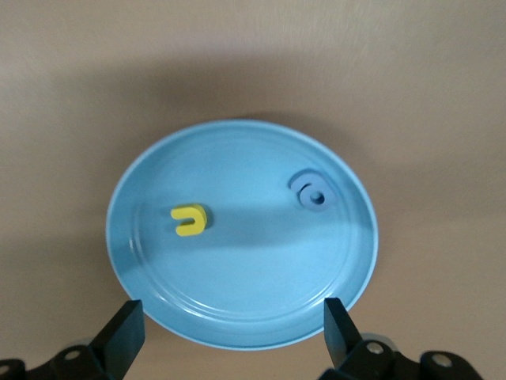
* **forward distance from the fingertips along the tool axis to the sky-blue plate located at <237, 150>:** 60 mm.
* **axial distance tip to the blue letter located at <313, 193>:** 66 mm.
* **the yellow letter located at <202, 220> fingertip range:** 83 mm.
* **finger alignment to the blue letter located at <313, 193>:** Right: 54 mm / up: 51 mm.
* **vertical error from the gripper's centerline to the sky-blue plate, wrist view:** Up: 82 mm.
